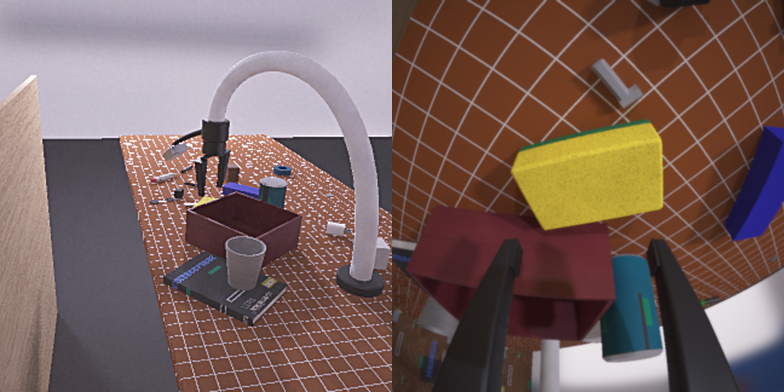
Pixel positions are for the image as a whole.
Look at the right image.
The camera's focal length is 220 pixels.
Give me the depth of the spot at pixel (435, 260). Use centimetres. 15.3 cm
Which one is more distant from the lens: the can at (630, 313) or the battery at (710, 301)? The battery
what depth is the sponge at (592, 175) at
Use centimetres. 14.0 cm
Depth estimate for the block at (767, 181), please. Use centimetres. 15.2 cm
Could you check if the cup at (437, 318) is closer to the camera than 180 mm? No
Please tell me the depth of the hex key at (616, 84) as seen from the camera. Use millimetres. 121 mm
